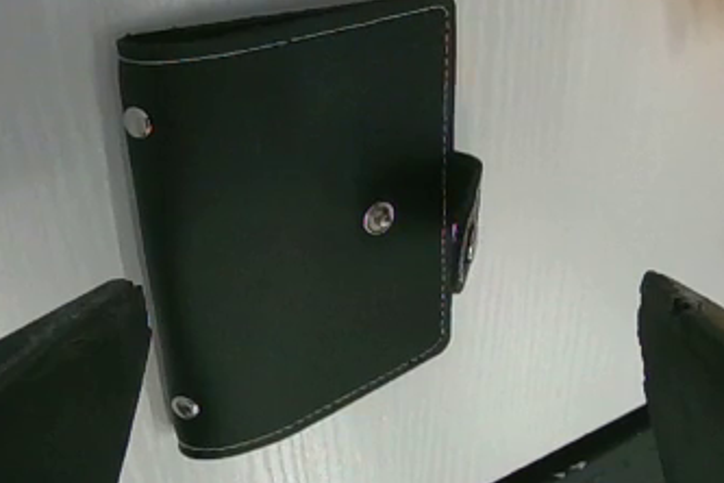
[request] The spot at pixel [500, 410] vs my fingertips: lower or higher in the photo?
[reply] lower
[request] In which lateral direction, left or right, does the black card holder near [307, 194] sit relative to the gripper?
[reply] left
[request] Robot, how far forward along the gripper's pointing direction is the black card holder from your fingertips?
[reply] 4.2 centimetres
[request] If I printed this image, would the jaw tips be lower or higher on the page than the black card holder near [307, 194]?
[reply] lower
